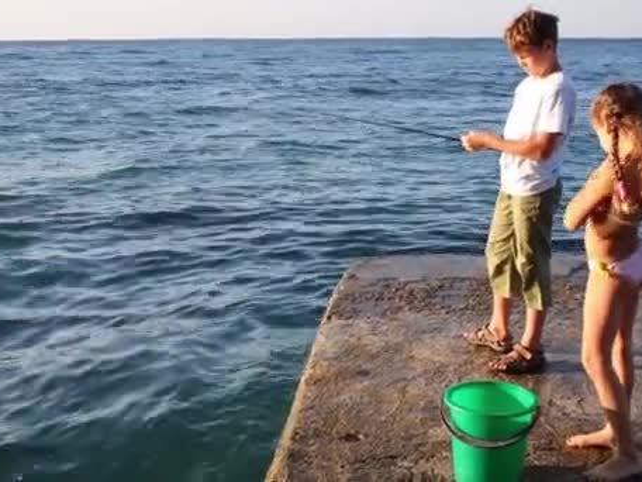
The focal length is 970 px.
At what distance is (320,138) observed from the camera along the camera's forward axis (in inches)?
813

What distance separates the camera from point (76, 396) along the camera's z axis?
6.21 meters

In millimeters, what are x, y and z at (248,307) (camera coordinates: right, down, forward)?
(-608, 560, 8090)

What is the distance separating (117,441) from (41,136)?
53.6 ft

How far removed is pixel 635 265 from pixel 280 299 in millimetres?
4967

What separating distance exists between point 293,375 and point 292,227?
528 centimetres

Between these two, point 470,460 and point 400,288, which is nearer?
point 470,460

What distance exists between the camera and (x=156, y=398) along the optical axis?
617 cm

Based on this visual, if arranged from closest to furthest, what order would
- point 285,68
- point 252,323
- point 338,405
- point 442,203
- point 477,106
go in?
point 338,405 → point 252,323 → point 442,203 → point 477,106 → point 285,68

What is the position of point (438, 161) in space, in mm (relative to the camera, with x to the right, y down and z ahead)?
(2188, -1481, 17997)

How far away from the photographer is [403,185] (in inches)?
589

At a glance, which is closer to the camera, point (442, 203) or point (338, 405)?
point (338, 405)

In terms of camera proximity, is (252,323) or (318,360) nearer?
(318,360)

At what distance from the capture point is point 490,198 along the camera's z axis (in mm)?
14030

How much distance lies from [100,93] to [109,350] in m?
28.4

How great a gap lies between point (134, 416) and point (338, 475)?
2354 millimetres

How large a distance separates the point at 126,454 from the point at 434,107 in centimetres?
2381

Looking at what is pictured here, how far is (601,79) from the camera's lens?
43.0 metres

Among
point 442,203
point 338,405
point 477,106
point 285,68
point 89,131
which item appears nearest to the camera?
point 338,405

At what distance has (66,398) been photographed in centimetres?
619

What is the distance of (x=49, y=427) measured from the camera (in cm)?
577

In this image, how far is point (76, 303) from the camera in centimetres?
828

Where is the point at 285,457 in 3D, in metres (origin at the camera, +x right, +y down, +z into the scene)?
(-0.15, 0.91, 4.05)
